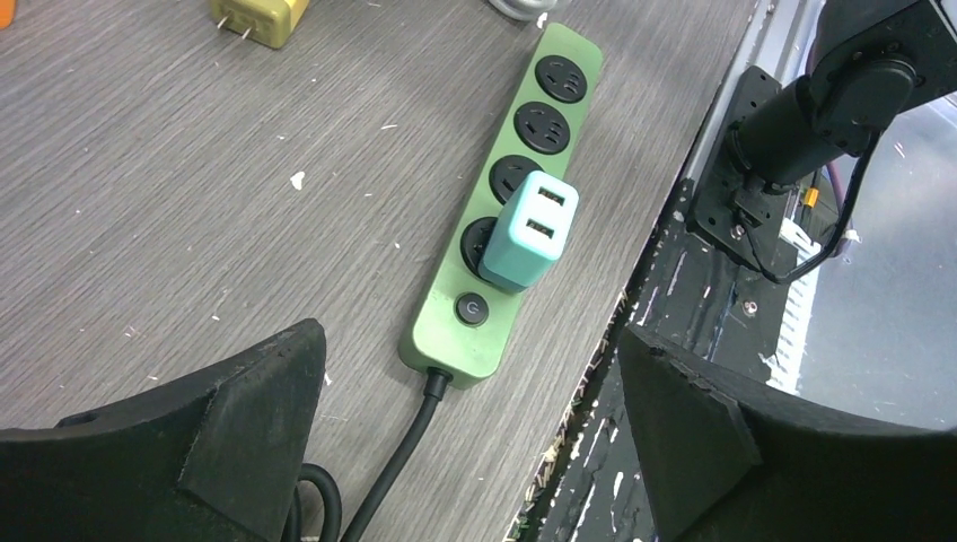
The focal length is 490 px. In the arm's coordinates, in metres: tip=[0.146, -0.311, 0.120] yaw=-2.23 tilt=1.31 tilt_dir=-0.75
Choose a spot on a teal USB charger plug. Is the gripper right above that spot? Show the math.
Teal USB charger plug: at (533, 225)
Going straight down, the gripper lands at: (404, 393)
Offset right in the picture ≈ 0.037 m
Offset up in the picture ≈ 0.060 m
Picture right, in the arm's axes = (cos(yaw), sin(yaw)) = (cos(-2.23), sin(-2.23)) = (-0.612, -0.790)
Picture up, in the arm's axes = (-sin(yaw), cos(yaw)) = (0.790, -0.612)
Move = offset right × picture right + offset up × picture up = 0.037 × (-0.612, -0.790) + 0.060 × (0.790, -0.612) = (0.025, -0.066) m
Target = tip + move = (0.146, -0.311) + (0.025, -0.066) = (0.171, -0.377) m
Distance to move = √(0.025² + (-0.066)²) = 0.071 m
Lined up (within 0.02 m)? 0.071 ≥ 0.02, so no
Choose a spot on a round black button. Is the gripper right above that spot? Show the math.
Round black button: at (470, 304)
Going straight down, the gripper lands at: (404, 393)
Offset right in the picture ≈ 0.023 m
Offset up in the picture ≈ 0.038 m
Picture right, in the arm's axes = (cos(yaw), sin(yaw)) = (cos(-2.23), sin(-2.23)) = (-0.612, -0.790)
Picture up, in the arm's axes = (-sin(yaw), cos(yaw)) = (0.790, -0.612)
Move = offset right × picture right + offset up × picture up = 0.023 × (-0.612, -0.790) + 0.038 × (0.790, -0.612) = (0.016, -0.041) m
Target = tip + move = (0.146, -0.311) + (0.016, -0.041) = (0.162, -0.352) m
Distance to move = √(0.016² + (-0.041)²) = 0.044 m
Lined up (within 0.02 m)? 0.044 ≥ 0.02, so no
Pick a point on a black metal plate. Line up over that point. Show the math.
Black metal plate: at (712, 223)
Going straight down, the gripper lands at: (404, 393)
Offset right in the picture ≈ 0.207 m
Offset up in the picture ≈ 0.129 m
Picture right, in the arm's axes = (cos(yaw), sin(yaw)) = (cos(-2.23), sin(-2.23)) = (-0.612, -0.790)
Picture up, in the arm's axes = (-sin(yaw), cos(yaw)) = (0.790, -0.612)
Move = offset right × picture right + offset up × picture up = 0.207 × (-0.612, -0.790) + 0.129 × (0.790, -0.612) = (-0.025, -0.242) m
Target = tip + move = (0.146, -0.311) + (-0.025, -0.242) = (0.121, -0.553) m
Distance to move = √((-0.025)² + (-0.242)²) = 0.243 m
Lined up to begin with (within 0.02 m)? 0.243 ≥ 0.02, so no
